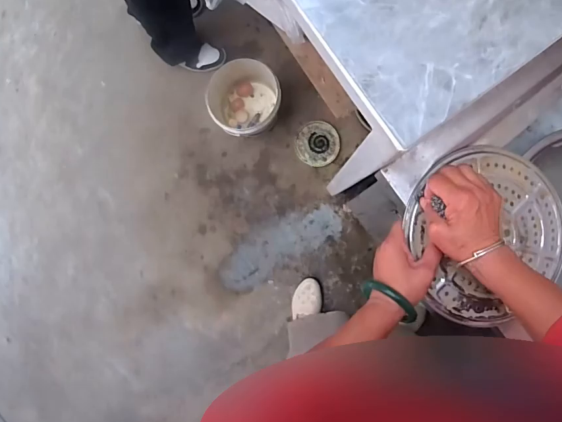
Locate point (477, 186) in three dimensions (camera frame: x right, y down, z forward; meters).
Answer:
(0.212, -0.023, 0.402)

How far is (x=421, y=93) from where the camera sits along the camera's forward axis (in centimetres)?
34.0

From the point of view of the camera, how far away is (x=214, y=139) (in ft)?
4.32

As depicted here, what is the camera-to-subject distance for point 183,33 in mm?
1097

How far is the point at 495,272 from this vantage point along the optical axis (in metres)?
0.37

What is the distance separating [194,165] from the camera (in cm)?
132.2

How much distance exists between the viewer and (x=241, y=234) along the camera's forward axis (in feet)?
4.26

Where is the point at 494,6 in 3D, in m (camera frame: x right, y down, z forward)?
(0.213, -0.210, 0.335)

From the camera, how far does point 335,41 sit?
34.6 centimetres

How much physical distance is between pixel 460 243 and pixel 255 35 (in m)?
1.13

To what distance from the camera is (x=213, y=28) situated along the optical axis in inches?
50.54

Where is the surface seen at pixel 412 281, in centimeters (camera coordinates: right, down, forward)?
(14.4, 8.3, 43.7)

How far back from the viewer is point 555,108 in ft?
2.07
